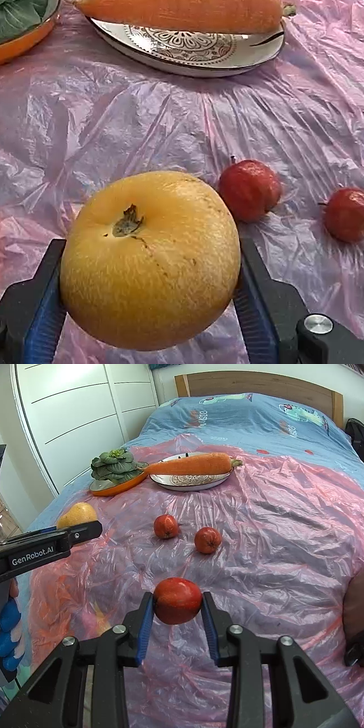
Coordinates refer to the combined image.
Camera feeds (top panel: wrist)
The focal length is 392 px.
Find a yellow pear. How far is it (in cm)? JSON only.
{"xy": [150, 270], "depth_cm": 8.8}
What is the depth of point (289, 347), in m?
0.071
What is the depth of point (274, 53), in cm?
31.6
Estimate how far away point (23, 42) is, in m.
0.284
